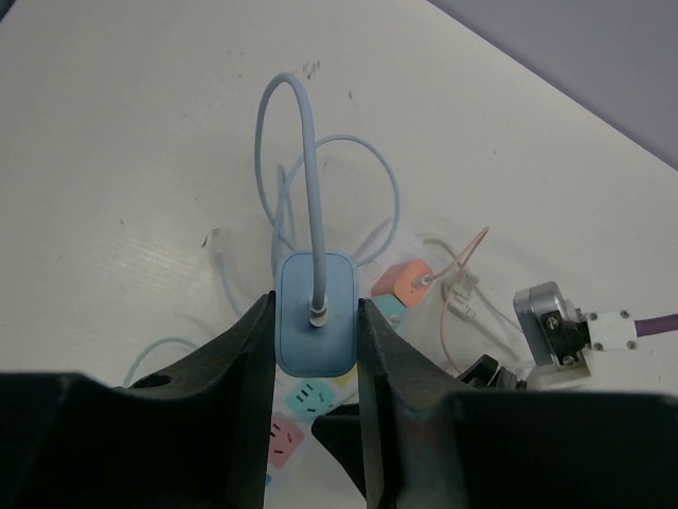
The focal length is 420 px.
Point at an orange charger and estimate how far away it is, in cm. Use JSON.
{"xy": [398, 280], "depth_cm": 35.8}
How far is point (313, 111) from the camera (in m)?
0.432
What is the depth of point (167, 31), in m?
0.389
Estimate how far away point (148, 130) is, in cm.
37.0
